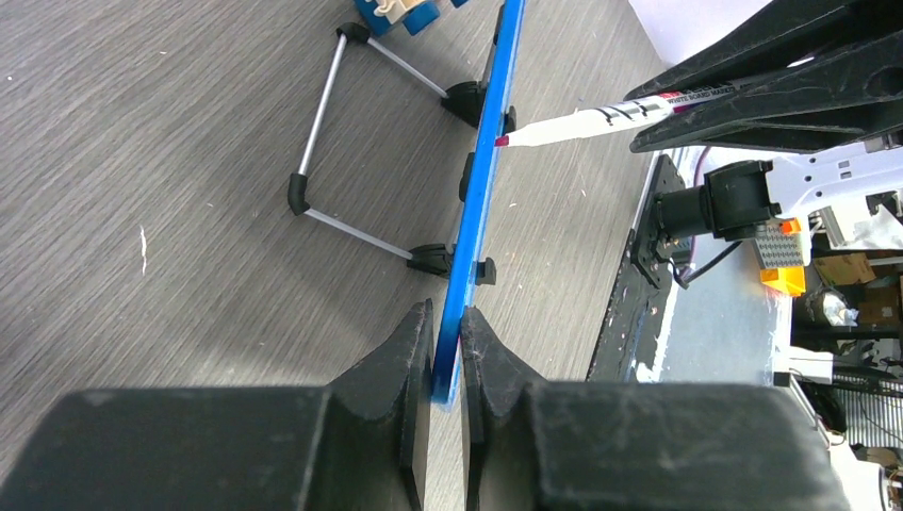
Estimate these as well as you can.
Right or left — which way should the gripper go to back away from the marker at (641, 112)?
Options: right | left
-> left
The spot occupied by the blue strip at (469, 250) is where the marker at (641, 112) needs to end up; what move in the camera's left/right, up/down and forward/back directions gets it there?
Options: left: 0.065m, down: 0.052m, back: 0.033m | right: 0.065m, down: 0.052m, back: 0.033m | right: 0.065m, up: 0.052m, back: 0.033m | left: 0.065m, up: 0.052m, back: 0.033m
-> left: 0.065m, down: 0.052m, back: 0.033m
